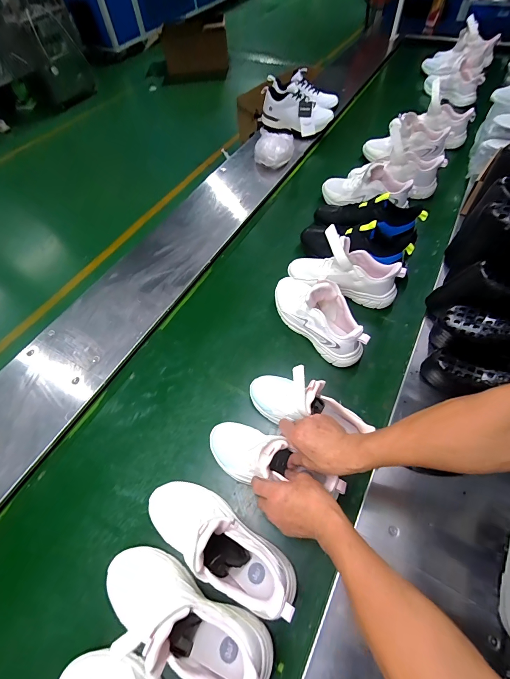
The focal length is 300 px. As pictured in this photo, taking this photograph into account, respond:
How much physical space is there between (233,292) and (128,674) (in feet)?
2.37

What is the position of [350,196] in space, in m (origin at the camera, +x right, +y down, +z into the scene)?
(0.304, -0.455, 0.964)

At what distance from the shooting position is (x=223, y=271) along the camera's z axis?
2.787 feet

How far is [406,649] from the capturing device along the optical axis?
26.4 cm

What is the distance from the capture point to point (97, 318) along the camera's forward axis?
76.2cm

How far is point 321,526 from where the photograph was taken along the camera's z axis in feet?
1.30

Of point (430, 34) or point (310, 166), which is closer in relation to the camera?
point (310, 166)

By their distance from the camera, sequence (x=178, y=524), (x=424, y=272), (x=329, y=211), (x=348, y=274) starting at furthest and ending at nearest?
1. (x=329, y=211)
2. (x=424, y=272)
3. (x=348, y=274)
4. (x=178, y=524)

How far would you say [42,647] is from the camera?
46.4 cm

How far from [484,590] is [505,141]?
3.783ft

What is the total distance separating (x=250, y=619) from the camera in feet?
1.46

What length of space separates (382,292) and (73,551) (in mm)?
816

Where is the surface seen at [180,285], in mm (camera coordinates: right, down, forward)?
(-204, -147, 831)

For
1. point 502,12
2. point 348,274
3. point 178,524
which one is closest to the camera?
point 178,524

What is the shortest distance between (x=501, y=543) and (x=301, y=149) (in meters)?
1.38

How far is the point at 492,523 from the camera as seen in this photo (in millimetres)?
519

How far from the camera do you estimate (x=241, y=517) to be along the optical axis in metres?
0.55

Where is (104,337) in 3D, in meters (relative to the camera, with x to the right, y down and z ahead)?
(-0.368, -0.005, 0.741)

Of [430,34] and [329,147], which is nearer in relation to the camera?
[329,147]

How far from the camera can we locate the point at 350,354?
0.66 metres

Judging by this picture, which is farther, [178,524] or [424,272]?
[424,272]

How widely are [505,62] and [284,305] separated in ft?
5.87

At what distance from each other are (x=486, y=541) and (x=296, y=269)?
2.165 feet
